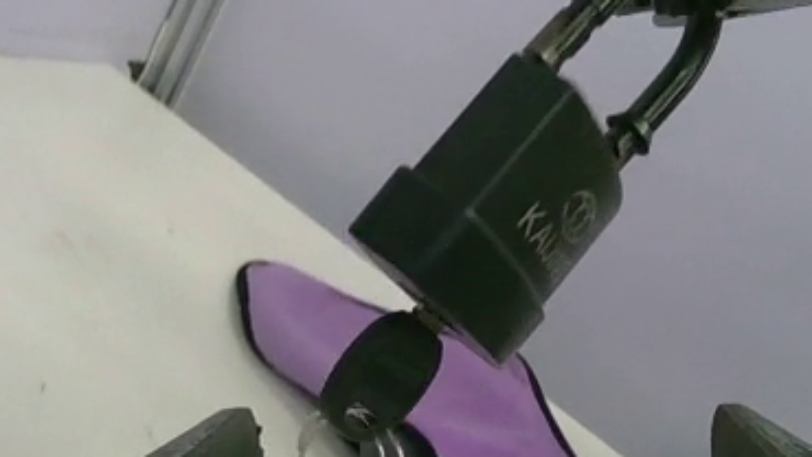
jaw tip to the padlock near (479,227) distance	3.4 cm
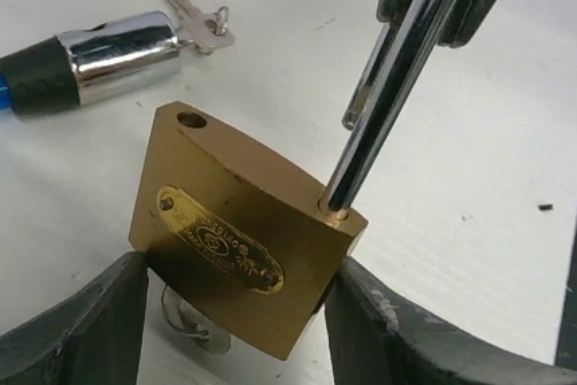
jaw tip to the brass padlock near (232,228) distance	3.2 cm
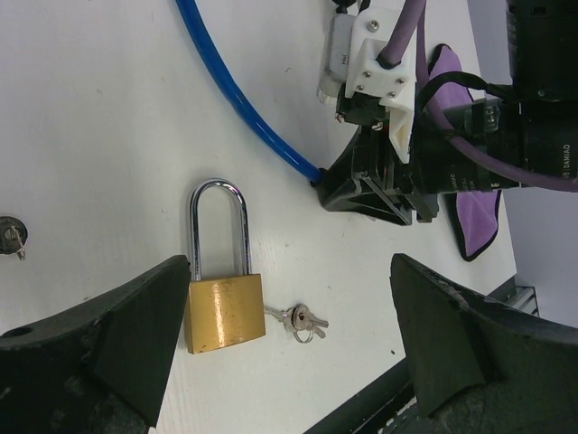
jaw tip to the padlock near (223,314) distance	10.2 cm
